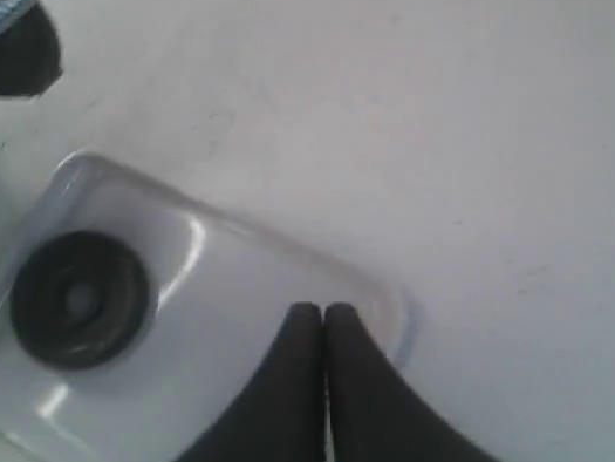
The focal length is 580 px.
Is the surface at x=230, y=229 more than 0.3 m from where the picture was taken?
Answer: Yes
